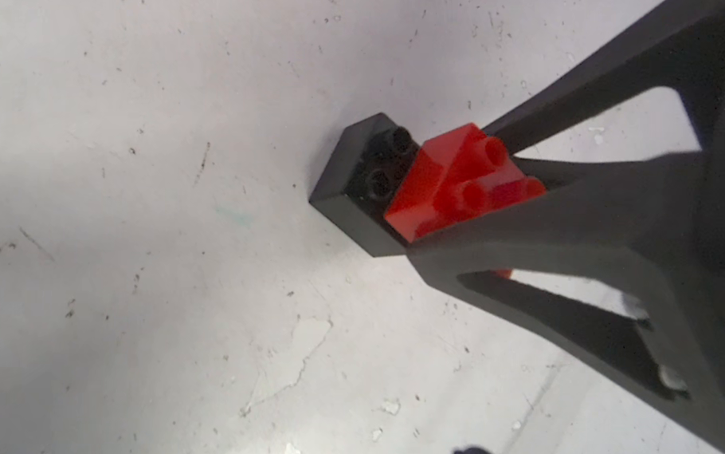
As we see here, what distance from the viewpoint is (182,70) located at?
0.159 meters

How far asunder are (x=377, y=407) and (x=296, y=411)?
0.030 m

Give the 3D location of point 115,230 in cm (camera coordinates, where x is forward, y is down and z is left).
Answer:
(14.2, 0.2, 6.9)

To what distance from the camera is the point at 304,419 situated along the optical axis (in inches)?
6.87

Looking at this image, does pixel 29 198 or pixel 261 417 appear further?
pixel 261 417

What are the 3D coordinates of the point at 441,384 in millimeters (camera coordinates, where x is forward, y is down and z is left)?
(210, 50, -24)

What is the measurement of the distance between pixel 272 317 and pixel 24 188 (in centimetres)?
8.3

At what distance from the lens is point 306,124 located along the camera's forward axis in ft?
0.610

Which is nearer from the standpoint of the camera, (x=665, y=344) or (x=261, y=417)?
(x=665, y=344)

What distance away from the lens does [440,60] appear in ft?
0.750

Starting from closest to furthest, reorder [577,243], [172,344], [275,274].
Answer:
[577,243] → [172,344] → [275,274]

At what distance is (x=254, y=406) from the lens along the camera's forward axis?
0.539 ft

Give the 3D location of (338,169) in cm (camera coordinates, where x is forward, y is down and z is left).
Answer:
(18.2, -1.8, 0.9)

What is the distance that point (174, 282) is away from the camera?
0.498 ft

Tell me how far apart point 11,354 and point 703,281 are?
0.141 m

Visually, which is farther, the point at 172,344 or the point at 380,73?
the point at 380,73

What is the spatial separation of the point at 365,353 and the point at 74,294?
98mm

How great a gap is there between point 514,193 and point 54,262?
130mm

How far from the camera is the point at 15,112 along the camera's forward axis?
12.6 cm

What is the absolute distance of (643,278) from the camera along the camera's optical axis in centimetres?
11.0

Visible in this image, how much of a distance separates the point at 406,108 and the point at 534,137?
5.5 cm

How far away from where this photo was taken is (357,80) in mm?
201

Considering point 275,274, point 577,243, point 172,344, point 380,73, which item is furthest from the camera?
point 380,73
